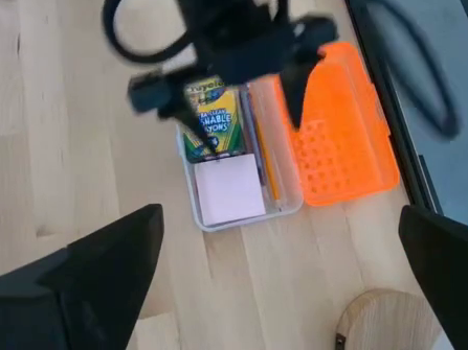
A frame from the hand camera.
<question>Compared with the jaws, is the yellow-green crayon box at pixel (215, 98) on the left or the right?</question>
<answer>left</answer>
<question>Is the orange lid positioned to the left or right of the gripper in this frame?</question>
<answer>right</answer>
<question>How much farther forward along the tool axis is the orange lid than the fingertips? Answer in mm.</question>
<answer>349 mm</answer>
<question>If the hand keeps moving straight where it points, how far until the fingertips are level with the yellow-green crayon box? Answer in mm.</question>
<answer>320 mm</answer>
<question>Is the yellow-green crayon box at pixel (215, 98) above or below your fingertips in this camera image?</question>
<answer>above</answer>
